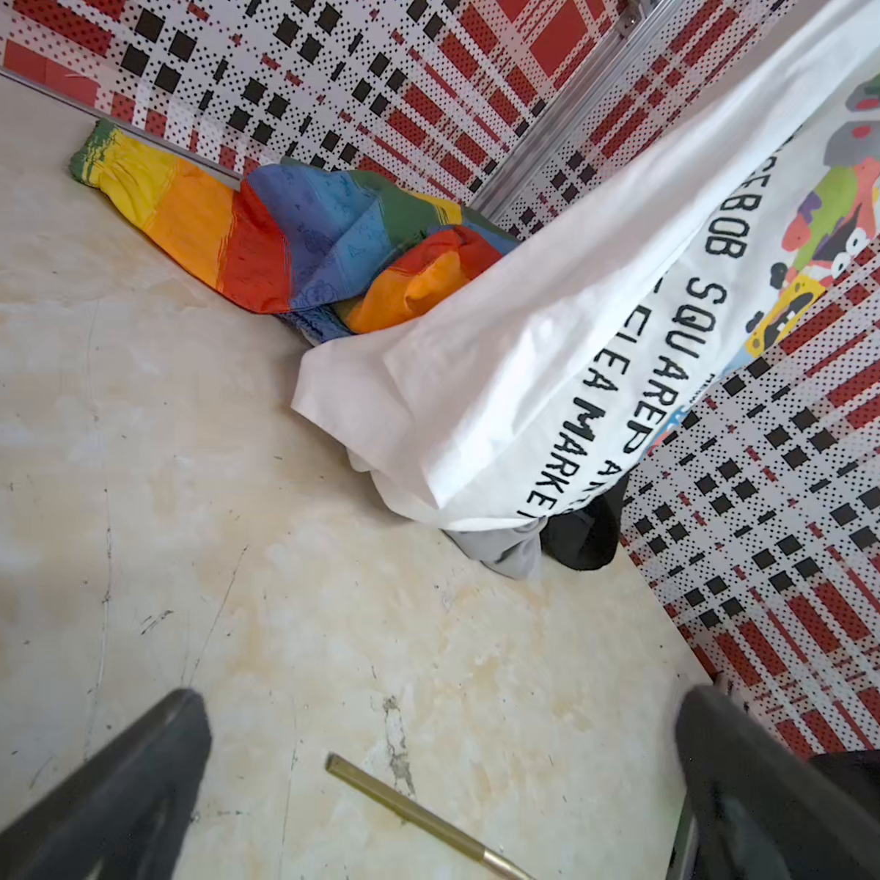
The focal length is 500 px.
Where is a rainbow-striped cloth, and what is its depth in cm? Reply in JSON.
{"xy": [336, 251], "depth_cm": 40.7}
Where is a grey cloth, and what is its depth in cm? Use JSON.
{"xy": [502, 548], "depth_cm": 43.3}
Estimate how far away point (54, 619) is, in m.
0.201
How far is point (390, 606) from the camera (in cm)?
33.0
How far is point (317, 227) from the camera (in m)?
0.446
